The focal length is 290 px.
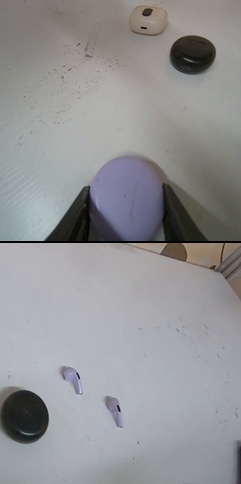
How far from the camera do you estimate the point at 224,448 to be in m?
0.46

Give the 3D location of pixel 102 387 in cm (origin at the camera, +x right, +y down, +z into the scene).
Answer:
(-2.6, 2.8, 37.8)

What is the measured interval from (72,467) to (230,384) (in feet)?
1.19

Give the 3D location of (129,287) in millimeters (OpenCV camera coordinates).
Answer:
(11, -133, 550)

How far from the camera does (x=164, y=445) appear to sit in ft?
1.29

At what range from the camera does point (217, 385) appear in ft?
1.78

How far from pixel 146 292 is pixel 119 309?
0.10 meters

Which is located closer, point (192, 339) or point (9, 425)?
point (9, 425)

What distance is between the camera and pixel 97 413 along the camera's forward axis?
1.149ft

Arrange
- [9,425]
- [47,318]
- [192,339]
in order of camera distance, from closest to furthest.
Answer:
[9,425] < [47,318] < [192,339]

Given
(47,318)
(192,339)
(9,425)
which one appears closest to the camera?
(9,425)

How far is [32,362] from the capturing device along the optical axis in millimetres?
328

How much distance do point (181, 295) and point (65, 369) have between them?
385 millimetres

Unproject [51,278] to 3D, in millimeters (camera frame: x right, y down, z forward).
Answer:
(-107, -124, 430)

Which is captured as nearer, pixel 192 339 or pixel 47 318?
pixel 47 318

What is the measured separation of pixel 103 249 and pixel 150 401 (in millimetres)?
309

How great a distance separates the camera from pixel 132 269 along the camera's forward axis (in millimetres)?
594

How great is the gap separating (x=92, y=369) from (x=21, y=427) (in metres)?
0.14

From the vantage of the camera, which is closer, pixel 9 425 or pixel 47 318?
pixel 9 425

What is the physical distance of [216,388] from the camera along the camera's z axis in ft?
1.76

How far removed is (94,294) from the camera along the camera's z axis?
1.561ft

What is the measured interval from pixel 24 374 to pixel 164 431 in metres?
0.20

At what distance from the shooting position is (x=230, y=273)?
35.85 inches
